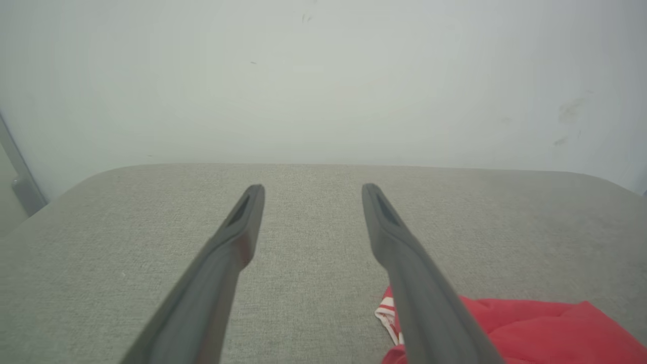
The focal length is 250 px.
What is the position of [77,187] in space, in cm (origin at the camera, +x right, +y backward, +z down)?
(-39.7, -38.4, 2.5)

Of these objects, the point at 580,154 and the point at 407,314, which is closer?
the point at 407,314

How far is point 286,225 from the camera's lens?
0.305 metres

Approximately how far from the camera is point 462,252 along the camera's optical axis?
0.280 metres

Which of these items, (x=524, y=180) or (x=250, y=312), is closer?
(x=250, y=312)

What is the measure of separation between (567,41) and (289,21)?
0.645m

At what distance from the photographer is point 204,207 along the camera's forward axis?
1.085 feet

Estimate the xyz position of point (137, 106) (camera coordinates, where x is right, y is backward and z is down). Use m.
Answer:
(-0.422, -0.553, -0.150)

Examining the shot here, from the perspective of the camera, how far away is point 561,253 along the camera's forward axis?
0.287 metres

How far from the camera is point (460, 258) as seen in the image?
0.272 metres

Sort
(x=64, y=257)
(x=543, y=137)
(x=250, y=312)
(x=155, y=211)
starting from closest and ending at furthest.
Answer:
(x=250, y=312) → (x=64, y=257) → (x=155, y=211) → (x=543, y=137)

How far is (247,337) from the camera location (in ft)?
0.625

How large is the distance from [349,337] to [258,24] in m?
0.546

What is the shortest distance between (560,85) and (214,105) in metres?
0.853

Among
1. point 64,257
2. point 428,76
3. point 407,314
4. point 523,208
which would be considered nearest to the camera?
point 407,314

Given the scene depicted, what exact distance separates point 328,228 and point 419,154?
17.96 inches

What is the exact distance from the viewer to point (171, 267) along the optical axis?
0.795 feet

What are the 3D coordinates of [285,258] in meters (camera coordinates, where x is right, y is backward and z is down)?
(-0.039, -0.260, 0.090)

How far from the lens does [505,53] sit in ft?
1.827

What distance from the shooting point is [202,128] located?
58.7 cm

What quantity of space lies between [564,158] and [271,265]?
904 mm

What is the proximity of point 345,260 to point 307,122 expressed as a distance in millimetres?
404

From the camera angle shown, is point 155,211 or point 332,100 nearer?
point 155,211
